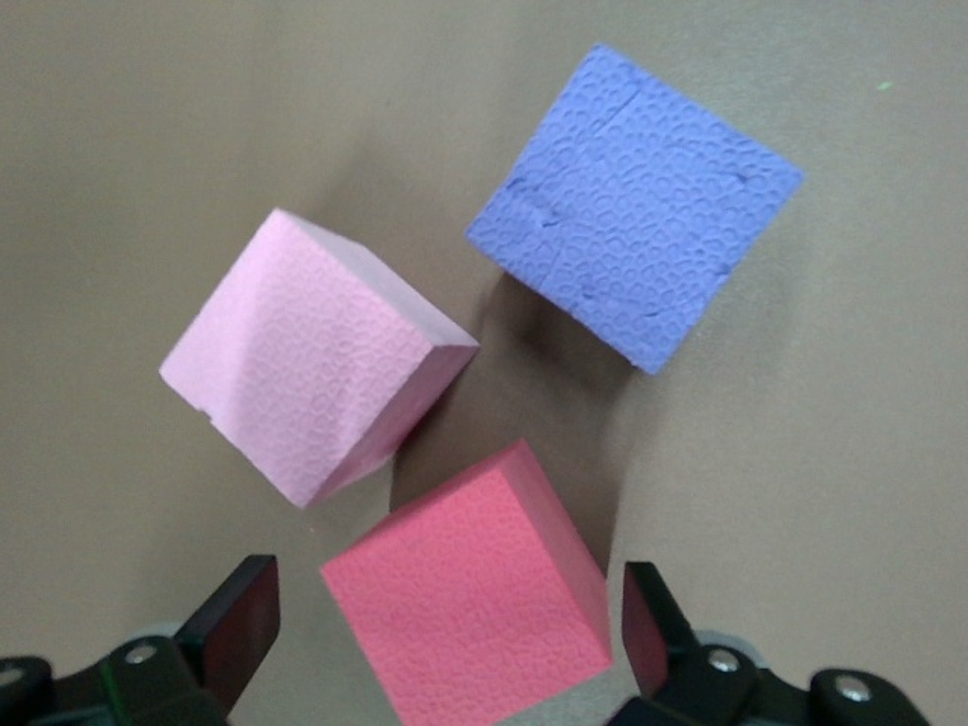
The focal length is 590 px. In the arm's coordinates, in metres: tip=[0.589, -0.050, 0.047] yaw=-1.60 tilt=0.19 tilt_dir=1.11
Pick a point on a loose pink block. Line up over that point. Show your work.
Loose pink block: at (310, 356)
Spot straight below the gripper: (451, 591)
Gap right in the picture ≈ -0.035 m
Gap up in the picture ≈ 0.066 m
Picture right, in the arm's axes = (cos(yaw), sin(yaw)) = (cos(-1.60), sin(-1.60)) = (-0.029, -1.000)
Picture up, in the arm's axes = (-sin(yaw), cos(yaw)) = (1.000, -0.029)
Move = gap right * picture right + gap up * picture up = -0.035 * (-0.029, -1.000) + 0.066 * (1.000, -0.029) = (0.067, 0.033) m
Goal = tip + move = (0.589, -0.050) + (0.067, 0.033) = (0.656, -0.017) m
Distance to move = sqrt(0.067^2 + 0.033^2) = 0.075 m
Lined up before the move (within 0.02 m)? 0.075 >= 0.02, so no
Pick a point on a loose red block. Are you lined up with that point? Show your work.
Loose red block: at (468, 607)
Spot straight below the gripper: (451, 591)
Gap right in the picture ≈ 0.007 m
Gap up in the picture ≈ -0.002 m
Picture right, in the arm's axes = (cos(yaw), sin(yaw)) = (cos(-1.60), sin(-1.60)) = (-0.029, -1.000)
Picture up, in the arm's axes = (-sin(yaw), cos(yaw)) = (1.000, -0.029)
Move = gap right * picture right + gap up * picture up = 0.007 * (-0.029, -1.000) + (-0.002) * (1.000, -0.029) = (-0.002, -0.007) m
Goal = tip + move = (0.589, -0.050) + (-0.002, -0.007) = (0.587, -0.057) m
Distance to move = sqrt((-0.002)^2 + (-0.007)^2) = 0.007 m
Lined up (within 0.02 m)? 0.007 < 0.02, so yes
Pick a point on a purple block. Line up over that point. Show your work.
Purple block: at (636, 204)
Spot straight below the gripper: (451, 591)
Gap right in the picture ≈ 0.052 m
Gap up in the picture ≈ 0.102 m
Picture right, in the arm's axes = (cos(yaw), sin(yaw)) = (cos(-1.60), sin(-1.60)) = (-0.029, -1.000)
Picture up, in the arm's axes = (-sin(yaw), cos(yaw)) = (1.000, -0.029)
Move = gap right * picture right + gap up * picture up = 0.052 * (-0.029, -1.000) + 0.102 * (1.000, -0.029) = (0.100, -0.055) m
Goal = tip + move = (0.589, -0.050) + (0.100, -0.055) = (0.689, -0.105) m
Distance to move = sqrt(0.100^2 + (-0.055)^2) = 0.114 m
Lined up before the move (within 0.02 m)? 0.114 >= 0.02, so no
